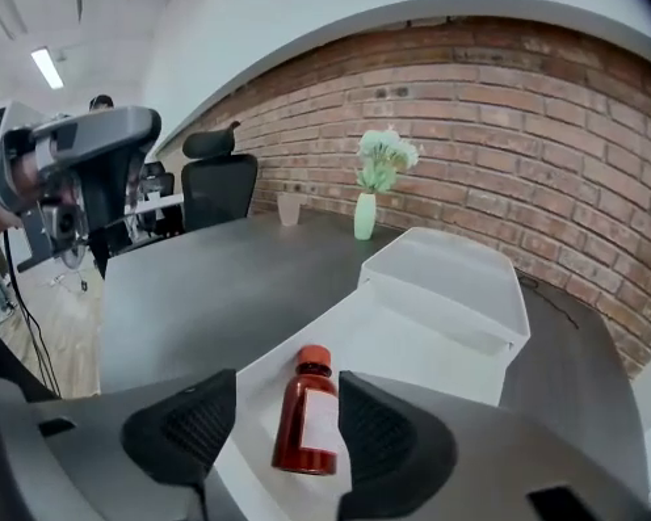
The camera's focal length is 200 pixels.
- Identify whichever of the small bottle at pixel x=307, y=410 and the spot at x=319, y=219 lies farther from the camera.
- the spot at x=319, y=219
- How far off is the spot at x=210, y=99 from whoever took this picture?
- 0.949 meters
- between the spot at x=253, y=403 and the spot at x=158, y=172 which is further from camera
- the spot at x=158, y=172
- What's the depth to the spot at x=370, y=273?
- 0.243 meters
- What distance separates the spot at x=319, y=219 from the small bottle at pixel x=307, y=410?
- 0.679 meters
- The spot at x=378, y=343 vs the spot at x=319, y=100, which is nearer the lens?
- the spot at x=378, y=343
